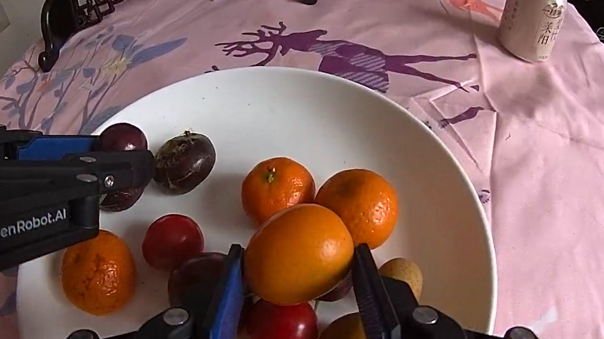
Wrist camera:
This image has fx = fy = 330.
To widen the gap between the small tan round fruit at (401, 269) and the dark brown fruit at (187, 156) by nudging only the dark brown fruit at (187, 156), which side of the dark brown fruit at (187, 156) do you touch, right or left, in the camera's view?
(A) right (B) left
A

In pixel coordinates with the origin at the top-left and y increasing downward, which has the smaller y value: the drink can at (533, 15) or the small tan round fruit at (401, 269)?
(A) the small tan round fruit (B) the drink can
B

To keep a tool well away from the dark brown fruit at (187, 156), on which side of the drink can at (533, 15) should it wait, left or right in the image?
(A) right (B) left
A

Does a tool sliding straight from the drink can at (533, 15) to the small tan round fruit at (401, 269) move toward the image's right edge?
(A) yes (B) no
B

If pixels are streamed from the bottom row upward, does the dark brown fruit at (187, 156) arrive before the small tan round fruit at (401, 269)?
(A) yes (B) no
B

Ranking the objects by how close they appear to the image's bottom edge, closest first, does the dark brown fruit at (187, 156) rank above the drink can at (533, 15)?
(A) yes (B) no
A

